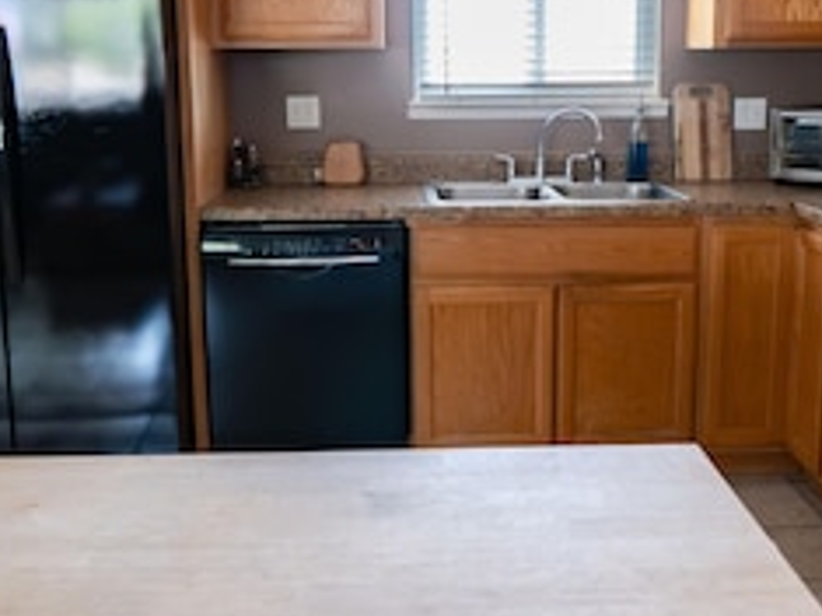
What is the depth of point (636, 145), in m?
3.682
